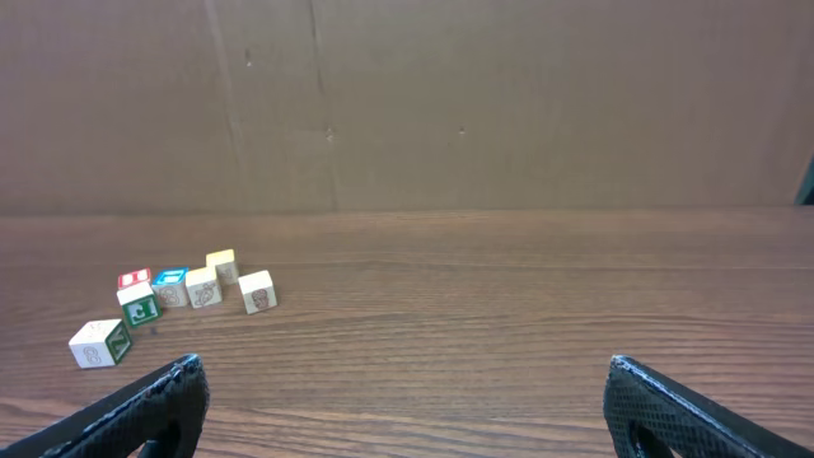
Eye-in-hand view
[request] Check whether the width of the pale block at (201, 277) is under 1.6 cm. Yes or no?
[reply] no
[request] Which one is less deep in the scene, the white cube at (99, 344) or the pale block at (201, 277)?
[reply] the white cube
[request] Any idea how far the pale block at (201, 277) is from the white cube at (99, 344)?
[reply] 10.7 cm
